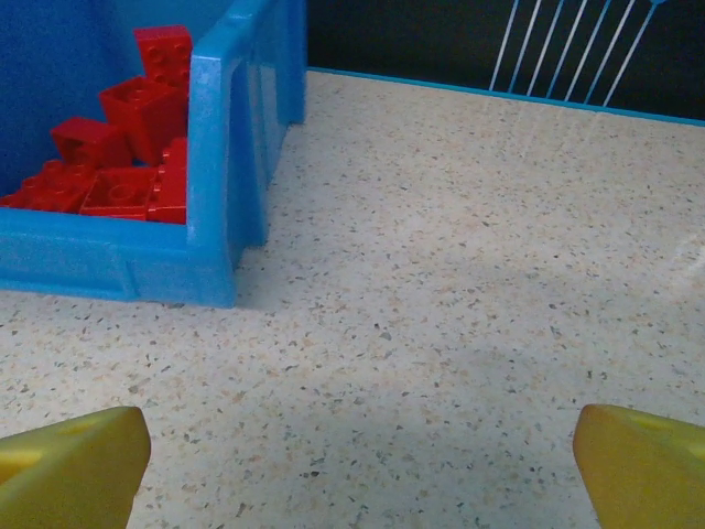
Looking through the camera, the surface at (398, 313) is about 213 millimetres away.
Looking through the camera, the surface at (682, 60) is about 381 millimetres away.
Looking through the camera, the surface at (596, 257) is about 251 millimetres away.
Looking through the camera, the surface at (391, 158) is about 308 millimetres away.
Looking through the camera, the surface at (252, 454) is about 162 millimetres away.
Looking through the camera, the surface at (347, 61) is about 431 millimetres away.
